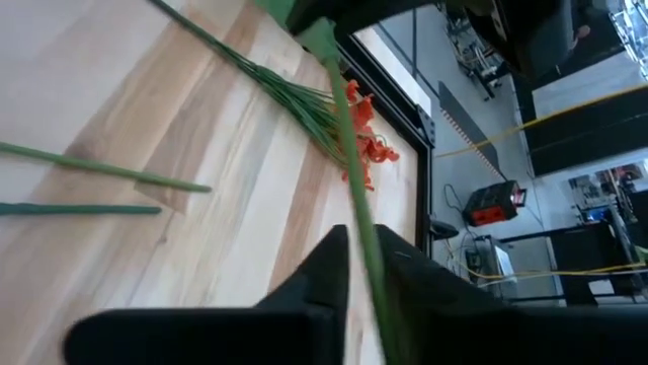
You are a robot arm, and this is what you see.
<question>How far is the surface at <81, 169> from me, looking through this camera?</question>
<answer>About 8.2in.</answer>
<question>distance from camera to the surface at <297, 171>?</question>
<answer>About 13.8in.</answer>
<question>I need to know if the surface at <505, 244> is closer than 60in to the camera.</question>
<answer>No.</answer>
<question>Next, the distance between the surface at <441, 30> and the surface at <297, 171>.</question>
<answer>About 186.0in.</answer>
